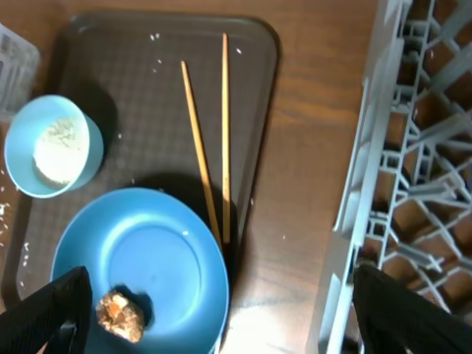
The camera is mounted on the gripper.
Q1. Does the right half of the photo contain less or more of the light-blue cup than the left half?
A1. less

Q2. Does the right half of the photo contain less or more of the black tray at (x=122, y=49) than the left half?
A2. less

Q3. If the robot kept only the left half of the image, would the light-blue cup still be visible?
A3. yes

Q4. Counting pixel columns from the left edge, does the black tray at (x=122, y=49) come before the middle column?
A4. yes

